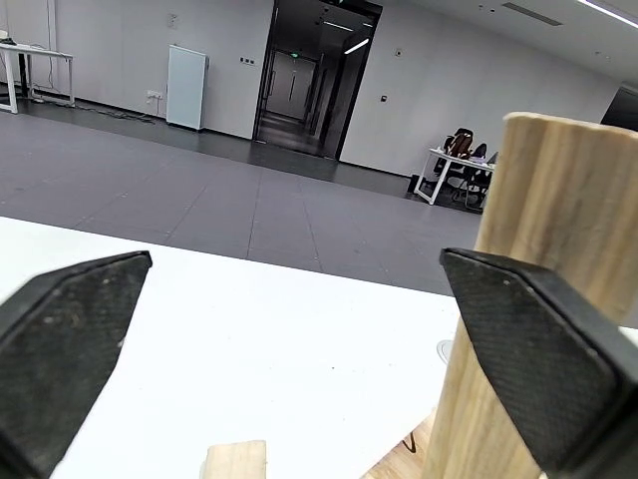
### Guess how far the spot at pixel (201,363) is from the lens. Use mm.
approx. 249 millimetres

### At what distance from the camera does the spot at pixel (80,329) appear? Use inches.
approx. 2.7 inches

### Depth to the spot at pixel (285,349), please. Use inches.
approx. 11.2 inches

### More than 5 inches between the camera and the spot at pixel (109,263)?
no

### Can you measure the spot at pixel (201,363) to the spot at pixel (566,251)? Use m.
approx. 0.250 metres

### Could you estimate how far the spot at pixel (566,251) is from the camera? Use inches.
approx. 3.3 inches

